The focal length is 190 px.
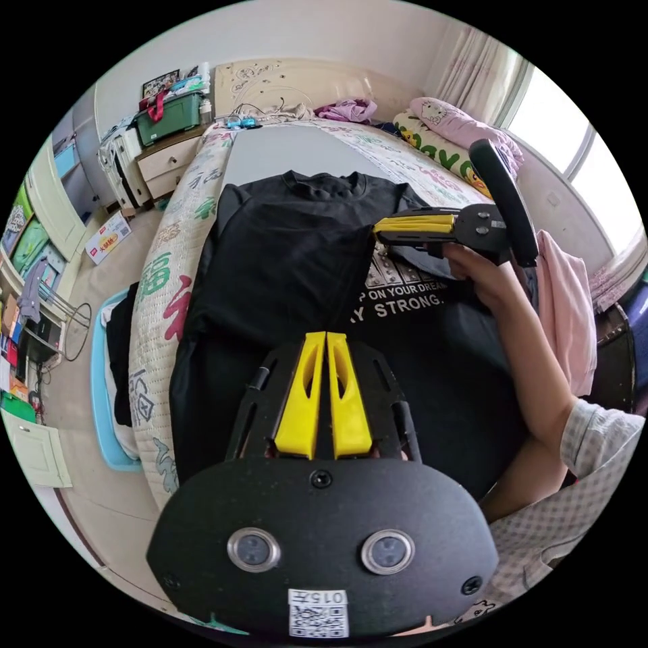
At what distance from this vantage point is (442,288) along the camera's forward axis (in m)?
0.28

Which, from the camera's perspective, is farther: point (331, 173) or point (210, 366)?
point (331, 173)

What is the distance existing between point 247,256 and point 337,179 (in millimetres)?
300

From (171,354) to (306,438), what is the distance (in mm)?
232

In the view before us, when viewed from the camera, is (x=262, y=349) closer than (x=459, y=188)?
Yes

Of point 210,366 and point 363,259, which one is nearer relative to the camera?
point 210,366

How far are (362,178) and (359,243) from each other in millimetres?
284

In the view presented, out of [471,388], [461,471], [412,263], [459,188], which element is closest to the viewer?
[461,471]

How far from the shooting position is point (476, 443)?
180 mm

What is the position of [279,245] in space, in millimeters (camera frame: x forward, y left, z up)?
(258, 69, 123)

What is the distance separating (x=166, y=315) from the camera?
0.21m

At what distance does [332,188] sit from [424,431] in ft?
1.52

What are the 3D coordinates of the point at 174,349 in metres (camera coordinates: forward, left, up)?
(0.196, 0.195, -0.027)

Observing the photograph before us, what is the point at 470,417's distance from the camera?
19.4 centimetres

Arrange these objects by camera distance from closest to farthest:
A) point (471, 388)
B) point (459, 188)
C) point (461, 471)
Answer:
point (461, 471) → point (471, 388) → point (459, 188)

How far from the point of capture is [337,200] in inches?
13.15

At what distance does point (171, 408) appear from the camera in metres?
0.16

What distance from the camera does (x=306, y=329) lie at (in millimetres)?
213

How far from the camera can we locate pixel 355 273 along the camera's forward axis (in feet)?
0.81

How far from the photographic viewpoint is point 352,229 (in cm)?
29.7

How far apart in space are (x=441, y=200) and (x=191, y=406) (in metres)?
0.80

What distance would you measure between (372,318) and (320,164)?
0.52m

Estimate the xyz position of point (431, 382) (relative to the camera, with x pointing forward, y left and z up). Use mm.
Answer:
(208, -129, -65)
